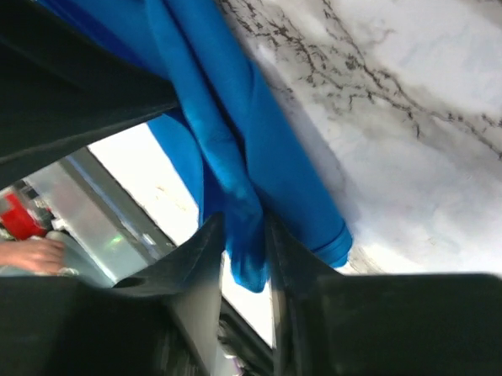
Hey, is the hand aimed at the blue cloth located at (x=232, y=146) to within about 4 centimeters? Answer: Yes.
What advance is still needed to bring the fingertips level with the blue cloth in cm? No need to be exact. Digits only. Answer: 2
